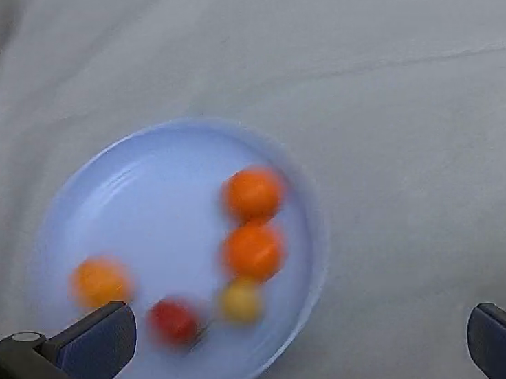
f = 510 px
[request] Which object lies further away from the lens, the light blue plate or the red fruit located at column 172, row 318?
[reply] the light blue plate
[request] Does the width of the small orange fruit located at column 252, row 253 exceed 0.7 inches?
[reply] yes
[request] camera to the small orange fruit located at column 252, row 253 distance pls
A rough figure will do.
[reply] approximately 12 inches
